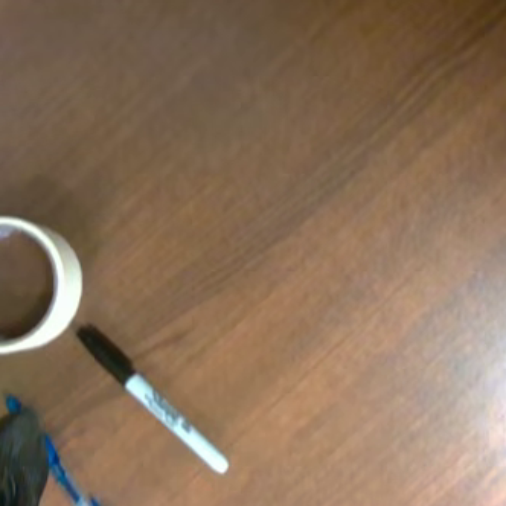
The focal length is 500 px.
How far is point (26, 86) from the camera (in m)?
0.362
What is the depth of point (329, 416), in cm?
32.8
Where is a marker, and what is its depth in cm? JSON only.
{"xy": [101, 346], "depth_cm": 33.7}
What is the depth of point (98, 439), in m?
0.336
